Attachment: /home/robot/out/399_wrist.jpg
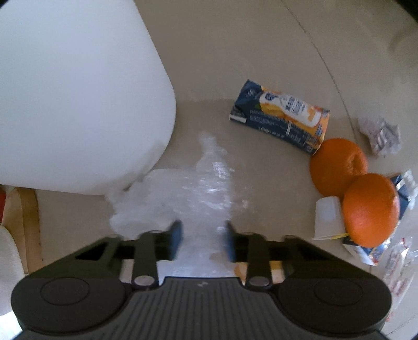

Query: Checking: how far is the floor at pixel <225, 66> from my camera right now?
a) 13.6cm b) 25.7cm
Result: b)
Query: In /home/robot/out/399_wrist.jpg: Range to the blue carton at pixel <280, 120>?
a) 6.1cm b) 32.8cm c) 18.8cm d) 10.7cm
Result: c)
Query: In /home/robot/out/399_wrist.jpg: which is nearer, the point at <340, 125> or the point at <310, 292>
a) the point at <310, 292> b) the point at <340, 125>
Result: a)
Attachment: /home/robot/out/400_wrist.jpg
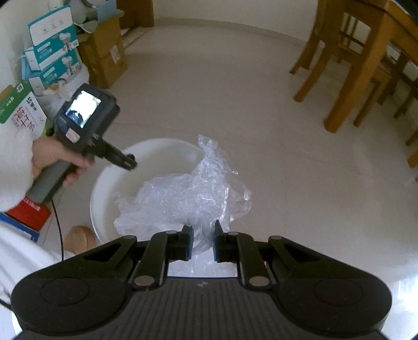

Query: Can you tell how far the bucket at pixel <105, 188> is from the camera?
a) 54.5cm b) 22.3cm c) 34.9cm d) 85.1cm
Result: c)
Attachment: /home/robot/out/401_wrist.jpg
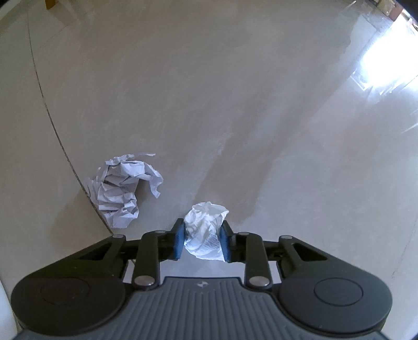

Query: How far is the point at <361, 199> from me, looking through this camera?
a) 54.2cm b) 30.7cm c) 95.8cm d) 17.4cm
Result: d)
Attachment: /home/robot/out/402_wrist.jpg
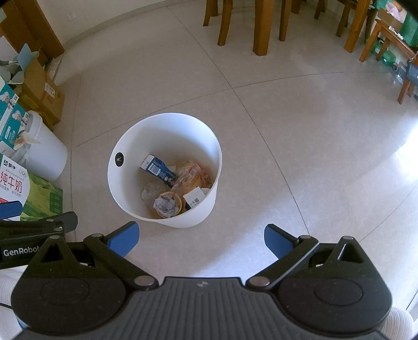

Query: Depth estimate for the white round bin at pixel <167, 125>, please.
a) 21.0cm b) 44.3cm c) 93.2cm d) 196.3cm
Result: b)
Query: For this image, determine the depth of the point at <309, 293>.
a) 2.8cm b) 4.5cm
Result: b)
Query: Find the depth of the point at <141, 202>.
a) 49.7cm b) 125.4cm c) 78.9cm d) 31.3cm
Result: a)
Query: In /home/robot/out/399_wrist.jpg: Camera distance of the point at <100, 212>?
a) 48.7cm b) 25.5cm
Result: b)
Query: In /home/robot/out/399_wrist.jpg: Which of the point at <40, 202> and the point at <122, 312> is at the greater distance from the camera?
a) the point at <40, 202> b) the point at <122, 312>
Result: a)
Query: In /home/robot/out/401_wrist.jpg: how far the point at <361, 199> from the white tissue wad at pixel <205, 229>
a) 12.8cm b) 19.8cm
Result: b)
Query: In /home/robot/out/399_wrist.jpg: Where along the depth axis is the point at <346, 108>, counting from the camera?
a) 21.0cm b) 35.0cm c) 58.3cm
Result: a)
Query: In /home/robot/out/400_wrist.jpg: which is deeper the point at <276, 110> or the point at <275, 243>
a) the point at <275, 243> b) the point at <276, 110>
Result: b)
